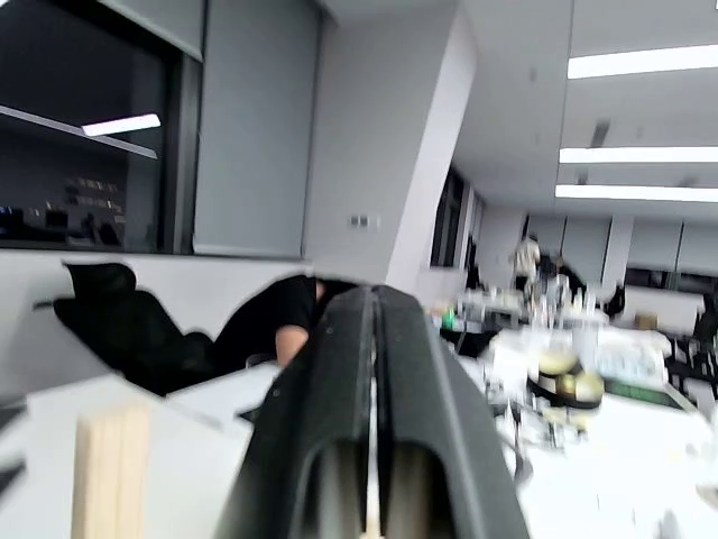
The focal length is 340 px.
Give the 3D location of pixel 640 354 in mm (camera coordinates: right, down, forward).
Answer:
(1059, 270, 1318)

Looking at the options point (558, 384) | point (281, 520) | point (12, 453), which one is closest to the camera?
point (281, 520)

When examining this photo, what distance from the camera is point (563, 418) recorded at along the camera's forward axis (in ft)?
2.81

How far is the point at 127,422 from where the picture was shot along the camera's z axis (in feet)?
0.71

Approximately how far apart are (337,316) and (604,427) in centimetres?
101.6

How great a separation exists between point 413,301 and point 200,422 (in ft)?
2.29

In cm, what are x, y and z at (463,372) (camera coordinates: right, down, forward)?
(1.9, 1.7, 6.7)

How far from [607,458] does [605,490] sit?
0.438ft

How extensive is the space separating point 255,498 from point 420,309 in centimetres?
4.9

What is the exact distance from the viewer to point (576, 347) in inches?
50.21

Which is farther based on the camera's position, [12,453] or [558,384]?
[558,384]

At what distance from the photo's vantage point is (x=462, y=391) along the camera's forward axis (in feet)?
0.21

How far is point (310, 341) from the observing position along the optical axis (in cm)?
7.3

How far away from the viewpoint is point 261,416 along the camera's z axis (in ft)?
0.20

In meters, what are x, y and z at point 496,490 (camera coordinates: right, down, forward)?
(0.019, 0.031, 0.051)

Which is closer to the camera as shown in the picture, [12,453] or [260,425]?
[260,425]

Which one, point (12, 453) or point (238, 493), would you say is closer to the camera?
point (238, 493)

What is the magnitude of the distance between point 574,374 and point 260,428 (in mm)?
1239

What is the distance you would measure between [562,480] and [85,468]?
2.245ft

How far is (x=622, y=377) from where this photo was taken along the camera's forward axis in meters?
1.28

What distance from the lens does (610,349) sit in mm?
1336

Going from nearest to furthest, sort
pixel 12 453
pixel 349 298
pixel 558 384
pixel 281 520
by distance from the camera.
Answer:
pixel 281 520 → pixel 349 298 → pixel 12 453 → pixel 558 384

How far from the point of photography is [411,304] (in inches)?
3.24
